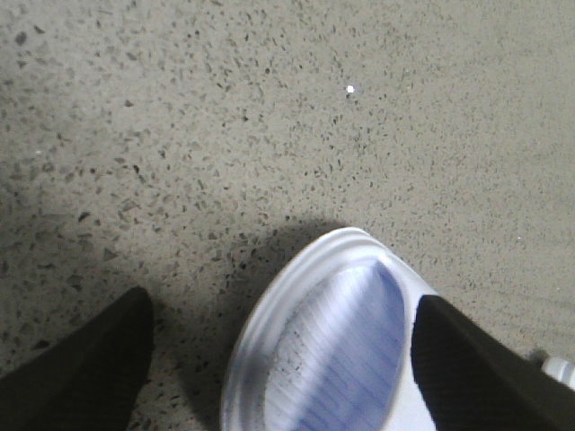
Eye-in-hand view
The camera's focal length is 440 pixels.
Where do I need to move, side to side and up and down, to be pointing at the slipper at <332, 351>? (in centimetres)
=> 1.8cm to the right and 4.0cm down
Advance the TCP 8.9cm along its approach direction: would it remain short of the slipper at <332, 351>? Reply YES or NO.
=> NO
